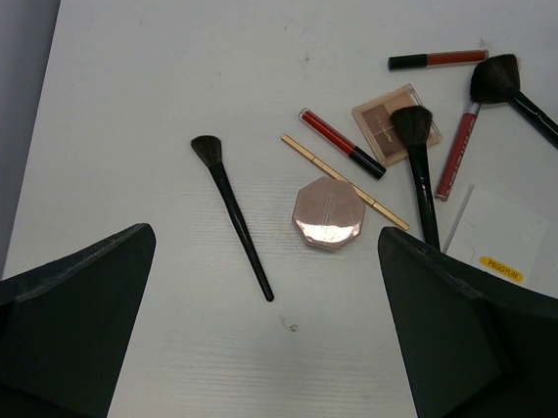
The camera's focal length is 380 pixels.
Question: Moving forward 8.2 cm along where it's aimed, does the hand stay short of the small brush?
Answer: Yes

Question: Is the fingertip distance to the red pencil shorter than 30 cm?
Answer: Yes

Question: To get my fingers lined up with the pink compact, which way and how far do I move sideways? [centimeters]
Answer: 4.9 cm right

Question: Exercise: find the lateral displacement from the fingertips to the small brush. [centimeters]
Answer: 3.9 cm left

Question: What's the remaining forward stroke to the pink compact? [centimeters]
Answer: 11.7 cm

